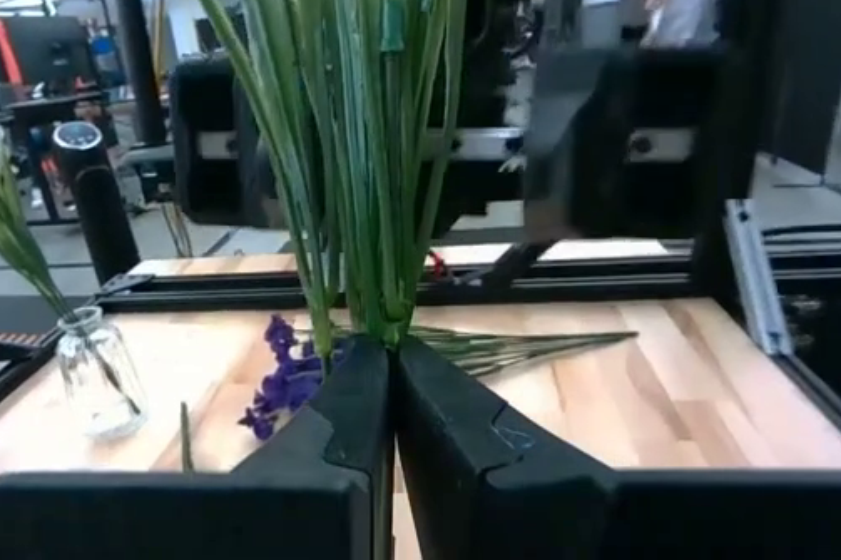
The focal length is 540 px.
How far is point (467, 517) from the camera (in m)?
0.062
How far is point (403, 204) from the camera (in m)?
0.111
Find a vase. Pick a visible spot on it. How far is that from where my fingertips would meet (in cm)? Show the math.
Where the fingertips would meet: pixel (390, 358), depth ≈ 11.0 cm
Vase: pixel (104, 390), depth ≈ 46.3 cm
Ahead = object depth − fingertip depth = 46.3 − 11.0 = 35.3 cm
Right of the fingertips ≈ -21.3 cm
Down from the fingertips ≈ 9.0 cm
Distance = √(ahead² + right² + down²) = √(35.3² + (-21.3)² + 9.0²) = 42.2 cm
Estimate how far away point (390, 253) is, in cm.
11.2
